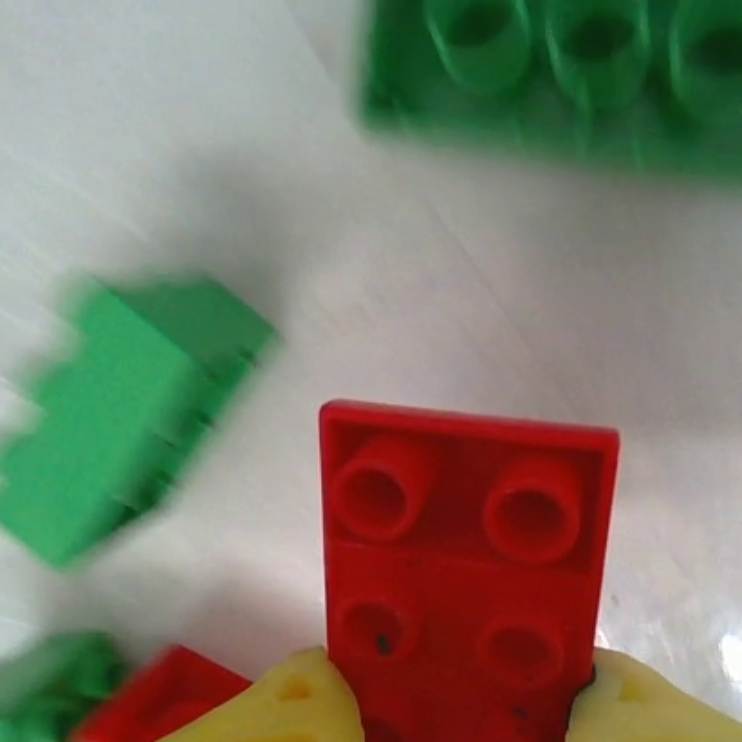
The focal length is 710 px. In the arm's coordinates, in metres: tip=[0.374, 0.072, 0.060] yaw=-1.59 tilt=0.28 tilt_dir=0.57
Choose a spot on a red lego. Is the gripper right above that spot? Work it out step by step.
Red lego: pixel (468, 542)
Where the gripper would land: (461, 703)
Offset right in the image: about 0.003 m
Offset up in the image: about 0.026 m
Image right, in the arm's axes = (cos(yaw), sin(yaw)) = (cos(-1.59), sin(-1.59)) = (-0.019, -1.000)
Image up, in the arm's axes = (-sin(yaw), cos(yaw)) = (1.000, -0.019)
Move = offset right * image right + offset up * image up = 0.003 * (-0.019, -1.000) + 0.026 * (1.000, -0.019) = (0.026, -0.003) m
Goal = tip + move = (0.374, 0.072) + (0.026, -0.003) = (0.400, 0.069) m
Length of the move = sqrt(0.026^2 + (-0.003)^2) = 0.026 m
Lined up (within 0.02 m)? 0.026 >= 0.02, so no
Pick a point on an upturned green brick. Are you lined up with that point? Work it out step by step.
Upturned green brick: pixel (612, 73)
Where the gripper would land: (461, 703)
Offset right in the image: about 0.017 m
Offset up in the image: about 0.080 m
Image right, in the arm's axes = (cos(yaw), sin(yaw)) = (cos(-1.59), sin(-1.59)) = (-0.019, -1.000)
Image up, in the arm's axes = (-sin(yaw), cos(yaw)) = (1.000, -0.019)
Move = offset right * image right + offset up * image up = 0.017 * (-0.019, -1.000) + 0.080 * (1.000, -0.019) = (0.080, -0.019) m
Goal = tip + move = (0.374, 0.072) + (0.080, -0.019) = (0.454, 0.053) m
Length of the move = sqrt(0.080^2 + (-0.019)^2) = 0.082 m
Lined up (within 0.02 m)? 0.082 >= 0.02, so no
